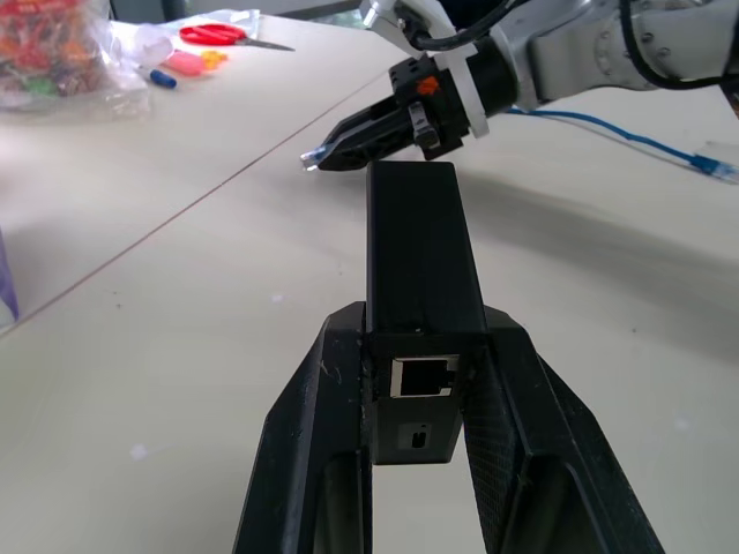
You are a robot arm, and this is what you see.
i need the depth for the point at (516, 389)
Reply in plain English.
Roughly 65 millimeters from the viewpoint.
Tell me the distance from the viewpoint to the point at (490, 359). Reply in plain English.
About 70 millimeters from the camera.
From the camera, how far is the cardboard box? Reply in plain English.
I can't tell, because I don't see any cardboard box.
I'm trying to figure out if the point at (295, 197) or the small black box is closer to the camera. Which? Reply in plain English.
The small black box.
